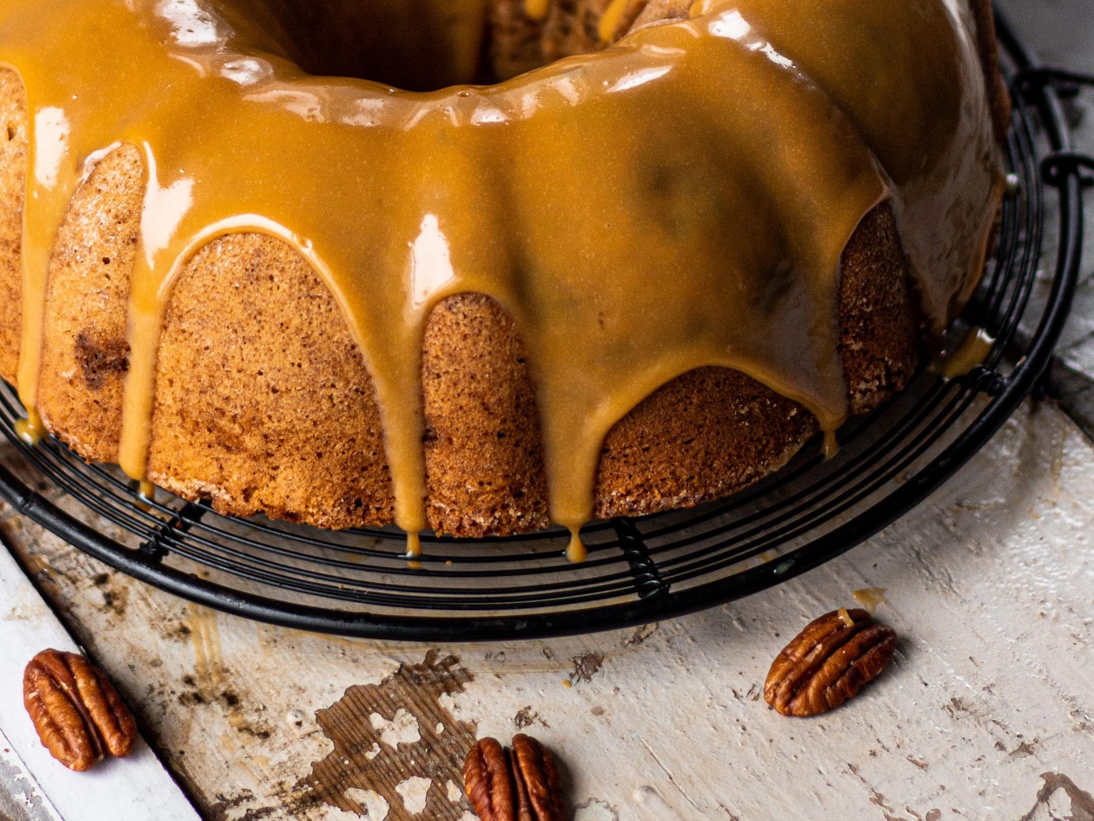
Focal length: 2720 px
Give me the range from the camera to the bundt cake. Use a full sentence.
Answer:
The camera sees the bundt cake at a depth of 56.1 cm.
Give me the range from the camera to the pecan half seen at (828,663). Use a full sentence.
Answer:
The camera sees the pecan half seen at (828,663) at a depth of 57.0 cm.
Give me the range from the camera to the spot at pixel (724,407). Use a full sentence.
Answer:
The camera sees the spot at pixel (724,407) at a depth of 55.8 cm.
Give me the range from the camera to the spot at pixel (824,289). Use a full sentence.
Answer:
The camera sees the spot at pixel (824,289) at a depth of 56.3 cm.
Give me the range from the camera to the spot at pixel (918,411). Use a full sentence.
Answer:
The camera sees the spot at pixel (918,411) at a depth of 59.4 cm.
